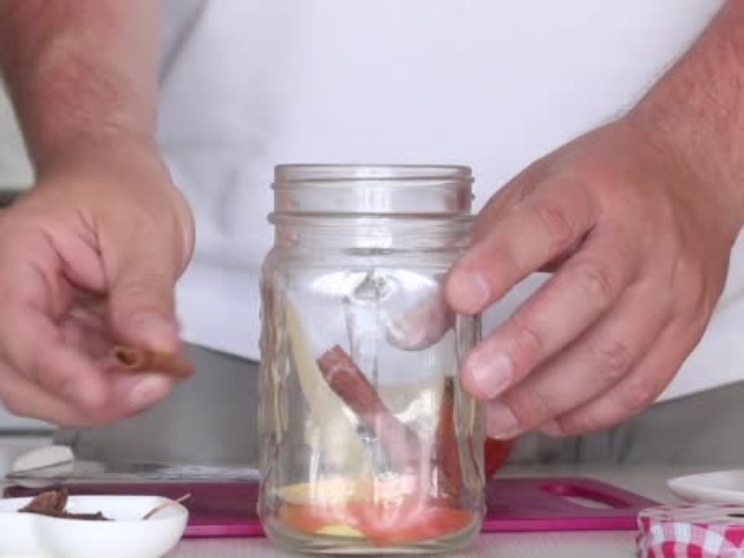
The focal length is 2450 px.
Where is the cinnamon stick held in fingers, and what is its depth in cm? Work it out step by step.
Pixel: (154, 361)
Endpoints: (113, 353), (194, 369)
Span in the image = √((194 − 113)² + (369 − 353)²) = 83 px
Actual span ≈ 3.0 cm
Depth = focal length × actual span ÷ span in the image = 2450 × 3.0 ÷ 83 = 88.6 cm
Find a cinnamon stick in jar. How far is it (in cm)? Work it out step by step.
Pixel: (371, 408)
Endpoints: (325, 353), (416, 467)
Span in the image = √((416 − 325)² + (467 − 353)²) = 146 px
Actual span ≈ 5.1 cm
Depth = focal length × actual span ÷ span in the image = 2450 × 5.1 ÷ 146 = 85.6 cm
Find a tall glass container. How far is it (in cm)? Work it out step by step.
Pixel: (367, 364)
Endpoints: (364, 168), (371, 550)
Span in the image = √((371 − 364)² + (550 − 168)²) = 382 px
Actual span ≈ 13.3 cm
Depth = focal length × actual span ÷ span in the image = 2450 × 13.3 ÷ 382 = 85.3 cm
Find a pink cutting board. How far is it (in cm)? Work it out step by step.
Pixel: (500, 503)
Endpoints: (5, 493), (656, 503)
Span in the image = √((656 − 5)² + (503 − 493)²) = 651 px
Actual span ≈ 25.1 cm
Depth = focal length × actual span ÷ span in the image = 2450 × 25.1 ÷ 651 = 94.5 cm
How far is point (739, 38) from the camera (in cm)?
108.4
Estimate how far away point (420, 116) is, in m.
1.201
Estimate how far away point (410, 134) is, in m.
1.201
